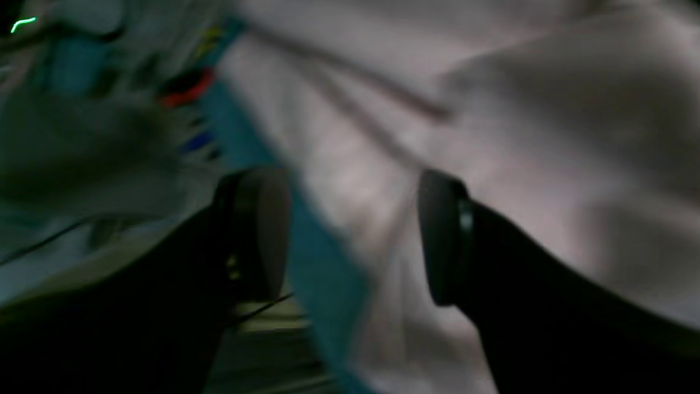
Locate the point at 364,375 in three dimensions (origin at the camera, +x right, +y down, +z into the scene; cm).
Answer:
(0.8, 9.3, 17.2)

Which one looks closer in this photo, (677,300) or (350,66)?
(677,300)

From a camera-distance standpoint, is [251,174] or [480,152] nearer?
[251,174]

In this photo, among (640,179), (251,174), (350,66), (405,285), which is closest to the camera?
(251,174)

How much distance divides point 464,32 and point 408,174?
0.277 feet

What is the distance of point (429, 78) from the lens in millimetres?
187

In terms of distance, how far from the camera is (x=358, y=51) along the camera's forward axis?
0.749ft

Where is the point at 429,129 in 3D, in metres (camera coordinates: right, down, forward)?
(0.043, -0.037, 0.179)

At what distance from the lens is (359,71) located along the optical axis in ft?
0.735

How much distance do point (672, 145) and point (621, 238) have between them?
0.124 ft

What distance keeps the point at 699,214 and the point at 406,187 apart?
11.5 centimetres

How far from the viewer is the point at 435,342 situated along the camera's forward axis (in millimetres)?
154

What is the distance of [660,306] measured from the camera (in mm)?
112

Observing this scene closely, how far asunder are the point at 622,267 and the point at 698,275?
0.067ft

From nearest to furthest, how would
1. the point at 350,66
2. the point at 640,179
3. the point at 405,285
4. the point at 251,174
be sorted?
1. the point at 251,174
2. the point at 640,179
3. the point at 405,285
4. the point at 350,66

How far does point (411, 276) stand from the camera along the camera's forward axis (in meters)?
0.168

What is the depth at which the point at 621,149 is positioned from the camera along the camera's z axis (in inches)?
4.88

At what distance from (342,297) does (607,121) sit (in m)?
0.153

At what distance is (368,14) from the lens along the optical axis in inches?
9.08

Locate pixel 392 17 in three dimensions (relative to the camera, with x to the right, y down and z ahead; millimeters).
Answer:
(28, -119, 215)

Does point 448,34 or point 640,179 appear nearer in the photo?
point 640,179

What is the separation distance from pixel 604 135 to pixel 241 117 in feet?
0.930

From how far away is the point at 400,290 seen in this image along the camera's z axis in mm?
169
